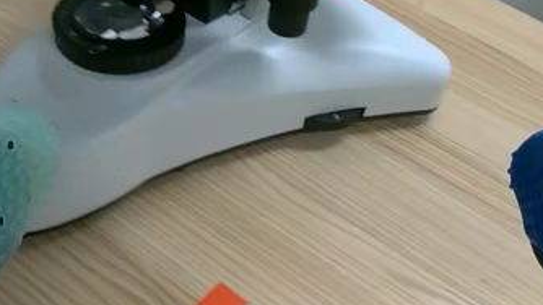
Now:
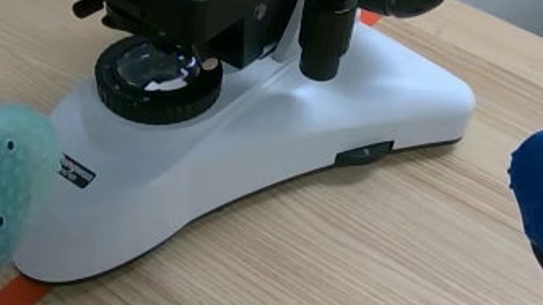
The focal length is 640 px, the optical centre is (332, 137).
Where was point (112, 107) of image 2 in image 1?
[68, 55]
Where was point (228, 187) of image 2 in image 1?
[189, 145]
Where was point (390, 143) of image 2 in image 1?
[362, 110]
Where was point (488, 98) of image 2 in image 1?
[466, 70]
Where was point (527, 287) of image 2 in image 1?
[494, 261]
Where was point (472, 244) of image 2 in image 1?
[440, 215]
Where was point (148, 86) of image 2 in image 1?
[106, 34]
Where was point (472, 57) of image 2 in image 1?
[453, 29]
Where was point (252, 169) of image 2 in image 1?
[215, 128]
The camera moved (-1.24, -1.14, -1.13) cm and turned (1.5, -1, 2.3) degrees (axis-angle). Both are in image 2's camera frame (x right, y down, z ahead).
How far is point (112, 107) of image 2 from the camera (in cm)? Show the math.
In image 1: (68, 55)
Lens distortion: small
Without the rotation = (68, 55) rotated by (-1.5, 1, -2.3) degrees = (79, 83)
Parallax in x = 79 - 112 = -33 px
Pixels from centre = 79 - 332 = -253 px
Depth = (focal length * move right - pixels from centre * move ahead) / parallax = (640 * (-1.24) - (-253) * (-1.13)) / (-33) = (-793.6 - 285.89) / (-33) = -1079.49 / (-33) = 32.7 cm
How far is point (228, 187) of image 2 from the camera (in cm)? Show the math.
In image 1: (189, 145)
Lens distortion: small
Without the rotation = (189, 145) rotated by (-1.5, 1, -2.3) degrees = (201, 167)
Parallax in x = 201 - 228 = -27 px
Pixels from centre = 201 - 332 = -131 px
Depth = (focal length * move right - pixels from centre * move ahead) / parallax = (640 * (-1.24) - (-131) * (-1.13)) / (-27) = (-793.6 - 148.03) / (-27) = -941.63 / (-27) = 34.9 cm
